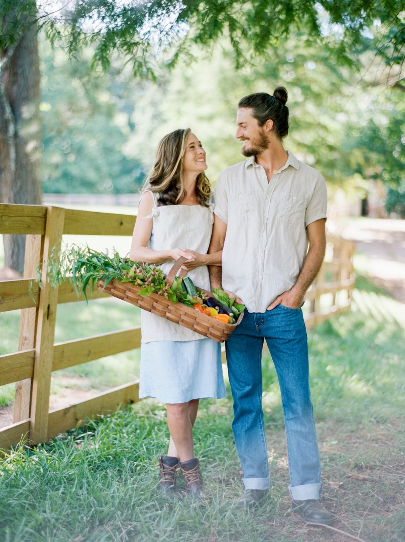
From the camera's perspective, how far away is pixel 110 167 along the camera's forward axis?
37.8 m

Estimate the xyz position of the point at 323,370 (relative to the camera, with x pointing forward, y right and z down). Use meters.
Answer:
(5.63, 1.29, 1.06)

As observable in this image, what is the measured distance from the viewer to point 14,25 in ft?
9.95

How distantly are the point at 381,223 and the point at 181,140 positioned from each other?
30202 mm

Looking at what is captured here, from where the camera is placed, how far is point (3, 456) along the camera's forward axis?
10.2ft

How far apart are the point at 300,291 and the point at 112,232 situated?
1.75 meters

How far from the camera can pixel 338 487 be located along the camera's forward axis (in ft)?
10.6

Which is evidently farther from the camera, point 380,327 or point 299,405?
point 380,327

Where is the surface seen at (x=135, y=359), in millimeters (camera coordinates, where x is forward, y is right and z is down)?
(6051, -773, 1012)

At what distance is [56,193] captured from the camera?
3969 cm

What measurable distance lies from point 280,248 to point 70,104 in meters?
9.53

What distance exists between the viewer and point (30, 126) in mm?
5418

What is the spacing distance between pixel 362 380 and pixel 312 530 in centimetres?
288

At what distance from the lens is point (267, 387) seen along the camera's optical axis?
5027mm

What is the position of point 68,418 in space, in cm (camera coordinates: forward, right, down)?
(368, -93, 103)

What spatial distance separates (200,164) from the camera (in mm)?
2998

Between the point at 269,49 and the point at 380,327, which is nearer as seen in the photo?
the point at 380,327

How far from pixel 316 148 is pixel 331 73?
153 cm

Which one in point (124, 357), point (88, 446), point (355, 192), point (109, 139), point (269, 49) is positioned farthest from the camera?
point (109, 139)

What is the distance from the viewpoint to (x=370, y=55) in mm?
10461

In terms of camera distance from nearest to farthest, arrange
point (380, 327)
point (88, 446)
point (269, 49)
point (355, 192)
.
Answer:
1. point (88, 446)
2. point (380, 327)
3. point (269, 49)
4. point (355, 192)

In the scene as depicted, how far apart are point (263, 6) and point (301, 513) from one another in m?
3.17

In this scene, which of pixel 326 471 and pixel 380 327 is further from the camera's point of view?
pixel 380 327
